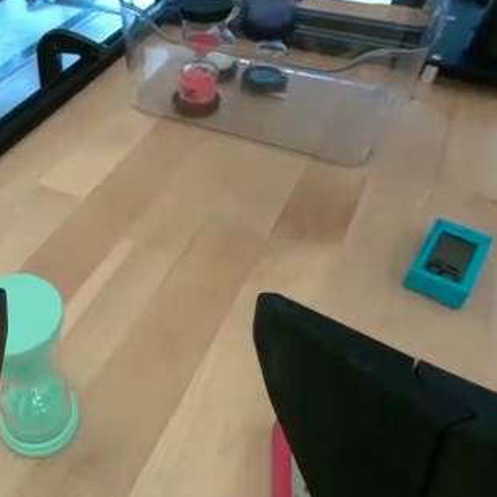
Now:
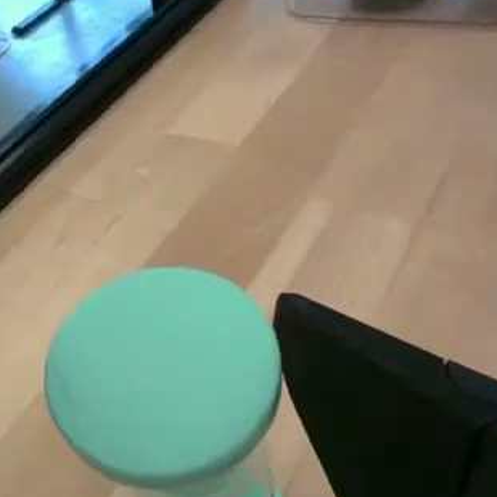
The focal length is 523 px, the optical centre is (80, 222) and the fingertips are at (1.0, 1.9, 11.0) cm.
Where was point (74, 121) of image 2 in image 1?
out of view
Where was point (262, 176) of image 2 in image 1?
[96, 220]
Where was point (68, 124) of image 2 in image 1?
out of view
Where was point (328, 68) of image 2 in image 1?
[150, 150]
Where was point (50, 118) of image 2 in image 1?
out of view
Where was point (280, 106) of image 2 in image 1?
[115, 173]
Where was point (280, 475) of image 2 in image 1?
[74, 383]
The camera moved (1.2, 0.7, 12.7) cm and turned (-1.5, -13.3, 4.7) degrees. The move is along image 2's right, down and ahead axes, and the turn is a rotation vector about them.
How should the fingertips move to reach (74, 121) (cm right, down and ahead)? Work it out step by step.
In image 1: out of view, so can't triangulate
Estimated depth ≈ 33.3 cm
Right of the camera = (x - centre x) × depth / focal length = (74 - 80) × 33.3 / 523 = -0.4 cm
Down from the camera = (y - centre y) × depth / focal length = (121 - 222) × 33.3 / 523 = -6.4 cm
Offset = (right, down, depth) - fingertips = (-0.4, -6.4, 33.3) - (1.0, 1.9, 11.0) = (-1.4, -8.3, 22.3) cm
If I closed now, would that point be between the fingertips? no
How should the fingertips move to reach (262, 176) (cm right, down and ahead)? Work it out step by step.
In image 1: (96, 220)
Lens distortion: too large to triangulate
Estimated depth ≈ 26.2 cm
Right of the camera = (x - centre x) × depth / focal length = (262 - 80) × 26.2 / 523 = 9.1 cm
Down from the camera = (y - centre y) × depth / focal length = (176 - 222) × 26.2 / 523 = -2.3 cm
Offset = (right, down, depth) - fingertips = (9.1, -2.3, 26.2) - (1.0, 1.9, 11.0) = (8.1, -4.2, 15.2) cm
If I closed now, would that point be between the fingertips? no
